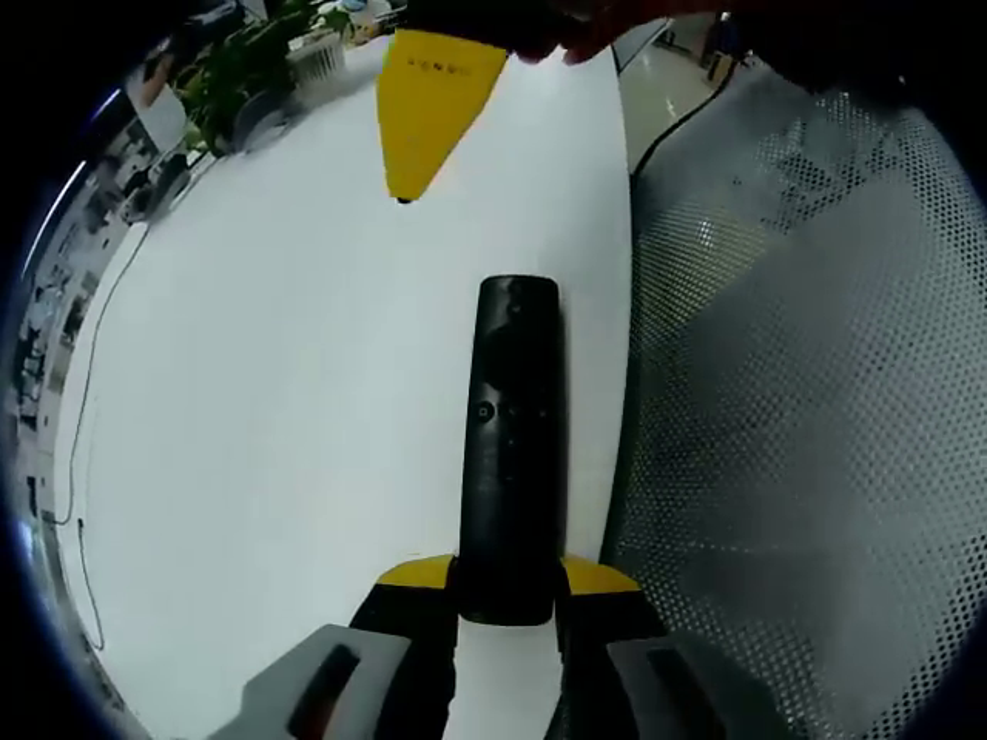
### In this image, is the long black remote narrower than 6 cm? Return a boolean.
True

